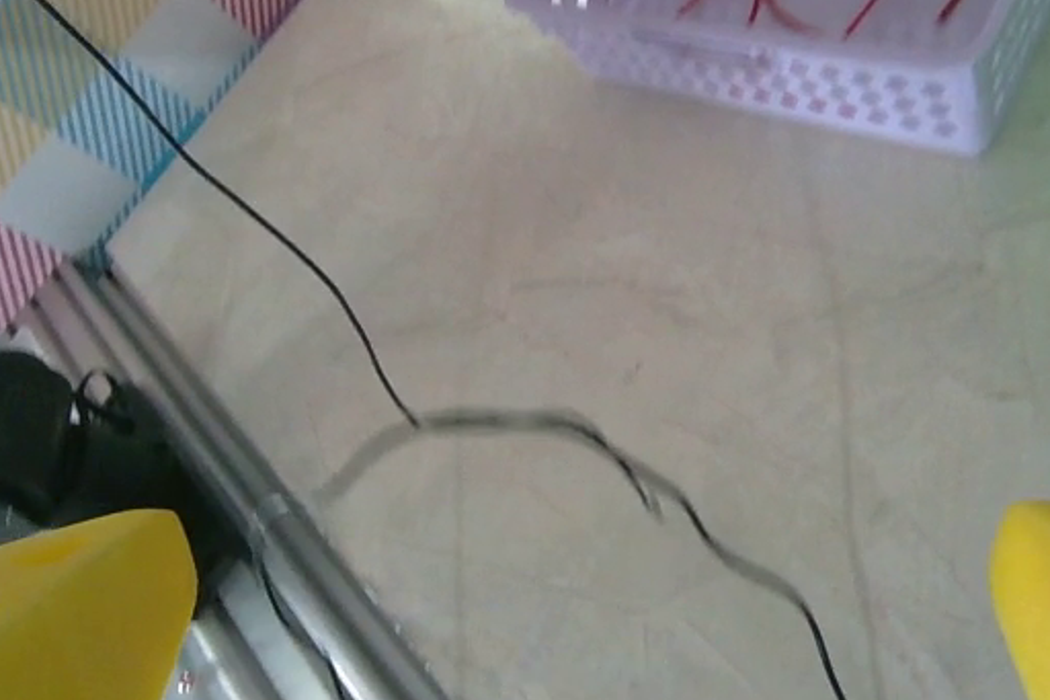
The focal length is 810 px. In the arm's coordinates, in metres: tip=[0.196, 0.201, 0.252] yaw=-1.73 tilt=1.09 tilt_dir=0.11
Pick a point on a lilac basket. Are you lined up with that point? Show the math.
Lilac basket: pixel (790, 89)
Going straight down, the gripper lands at: (902, 686)
Offset right in the picture ~ 0.007 m (measured in the arm's xy plane; from this camera angle, the point appears left of the landing spot)
Offset up in the picture ~ 0.241 m
Picture right, in the arm's axes = (cos(yaw), sin(yaw)) = (cos(-1.73), sin(-1.73)) = (-0.159, -0.987)
Picture up, in the arm's axes = (-sin(yaw), cos(yaw)) = (0.987, -0.159)
Move = offset right * picture right + offset up * picture up = 0.007 * (-0.159, -0.987) + 0.241 * (0.987, -0.159) = (0.237, -0.045) m
Goal = tip + move = (0.196, 0.201) + (0.237, -0.045) = (0.433, 0.156) m
Length of the move = sqrt(0.237**2 + (-0.045)**2) = 0.241 m
Lined up (within 0.02 m)? 0.241 >= 0.02, so no
